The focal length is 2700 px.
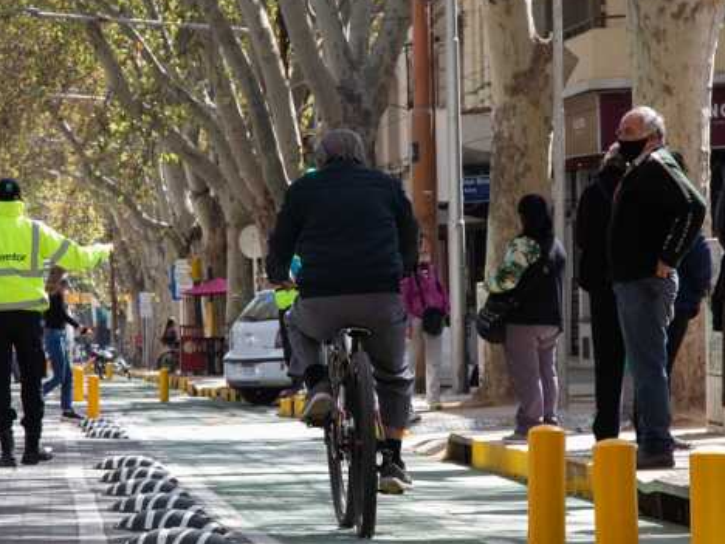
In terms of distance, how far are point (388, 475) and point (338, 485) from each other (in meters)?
1.01

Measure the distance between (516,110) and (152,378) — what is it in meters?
29.9

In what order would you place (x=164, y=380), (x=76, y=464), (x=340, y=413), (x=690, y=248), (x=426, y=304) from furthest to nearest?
(x=164, y=380) → (x=426, y=304) → (x=76, y=464) → (x=690, y=248) → (x=340, y=413)

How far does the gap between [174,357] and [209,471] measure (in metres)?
41.1

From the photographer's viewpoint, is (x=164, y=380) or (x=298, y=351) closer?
(x=298, y=351)

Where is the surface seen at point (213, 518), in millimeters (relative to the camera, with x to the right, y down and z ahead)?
(-678, 1116, 12204)

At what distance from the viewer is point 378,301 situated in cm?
1166

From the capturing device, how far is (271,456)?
18.6 m

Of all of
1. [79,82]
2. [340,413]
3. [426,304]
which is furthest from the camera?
[79,82]

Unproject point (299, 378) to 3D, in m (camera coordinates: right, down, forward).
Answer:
(-0.28, 0.48, 11.99)

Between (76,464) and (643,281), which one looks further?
(76,464)

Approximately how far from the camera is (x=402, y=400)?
38.9ft

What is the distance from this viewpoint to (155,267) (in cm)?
7534

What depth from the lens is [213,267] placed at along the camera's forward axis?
57.4 meters

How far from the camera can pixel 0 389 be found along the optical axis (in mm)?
16742

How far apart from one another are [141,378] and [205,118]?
57.1ft

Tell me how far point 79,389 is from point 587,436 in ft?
65.8

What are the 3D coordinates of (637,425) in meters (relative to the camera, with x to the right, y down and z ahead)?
(1.42, 0.79, 13.94)

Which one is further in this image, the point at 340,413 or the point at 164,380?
the point at 164,380

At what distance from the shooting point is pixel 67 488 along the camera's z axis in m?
14.5

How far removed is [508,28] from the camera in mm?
24579

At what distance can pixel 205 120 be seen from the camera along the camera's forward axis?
133ft

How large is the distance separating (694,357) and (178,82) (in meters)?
23.8
